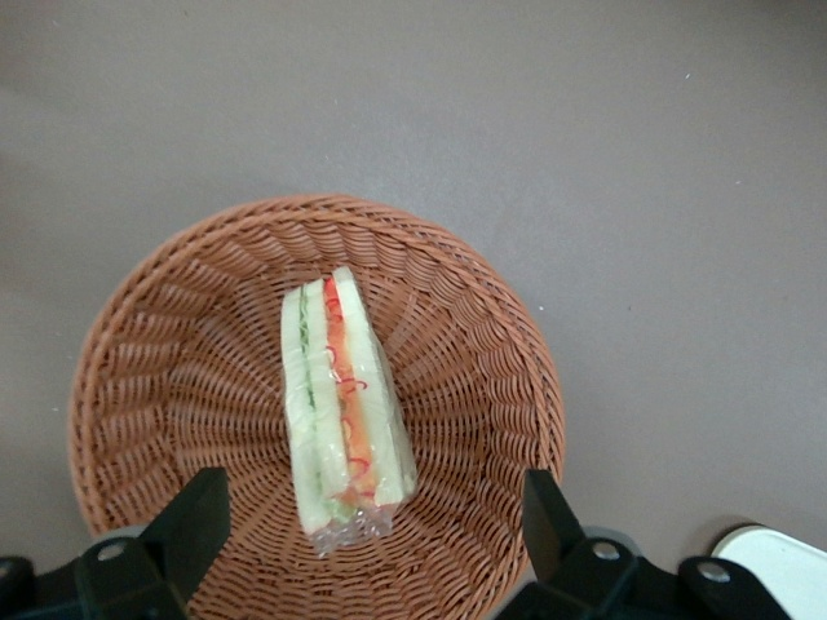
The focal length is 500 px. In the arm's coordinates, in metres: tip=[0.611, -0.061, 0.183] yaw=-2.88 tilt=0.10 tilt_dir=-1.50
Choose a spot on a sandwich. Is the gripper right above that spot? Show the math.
Sandwich: at (337, 402)
Where the gripper would land: (388, 413)
Error right in the picture ≈ -0.024 m
Error up in the picture ≈ 0.005 m
Picture right, in the arm's axes = (cos(yaw), sin(yaw)) = (cos(-2.88), sin(-2.88)) = (-0.966, -0.259)
Picture up, in the arm's axes = (-sin(yaw), cos(yaw)) = (0.259, -0.966)
Move = error right × picture right + error up × picture up = -0.024 × (-0.966, -0.259) + 0.005 × (0.259, -0.966) = (0.024, 0.001) m
New position = tip + move = (0.611, -0.061) + (0.024, 0.001) = (0.635, -0.060) m
Distance to move = √(0.024² + 0.001²) = 0.024 m
Lined up (within 0.02 m)? 0.024 ≥ 0.02, so no
